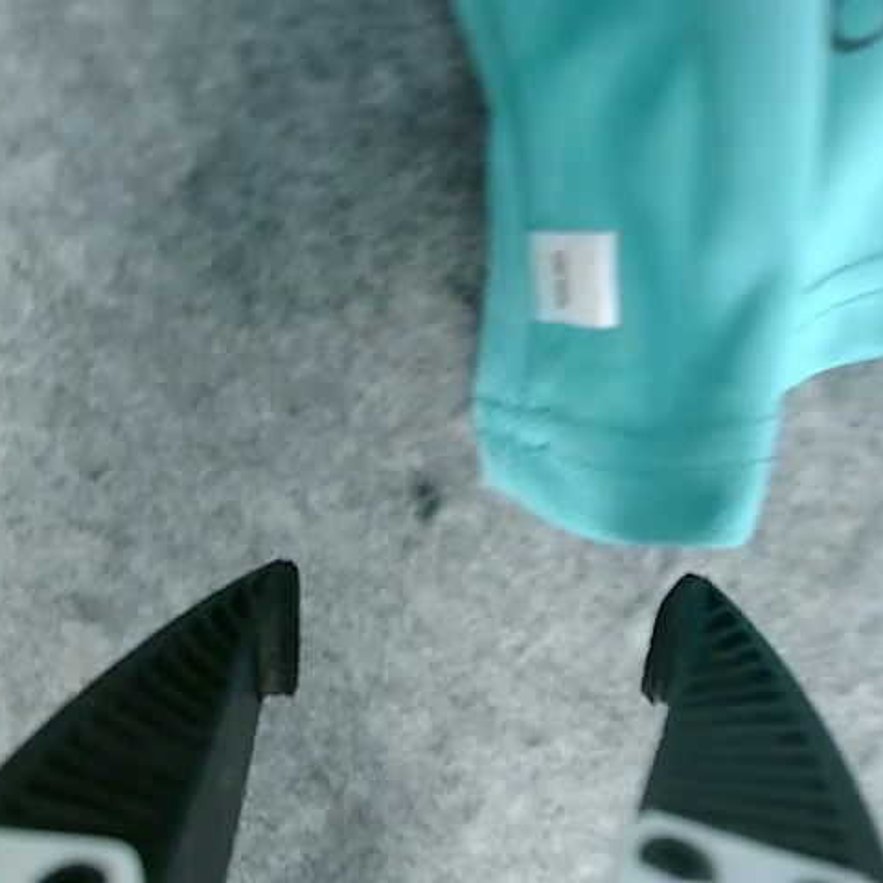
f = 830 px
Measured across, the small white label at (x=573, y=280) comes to 1.6 cm.
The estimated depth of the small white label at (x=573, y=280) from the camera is 15.5 cm.
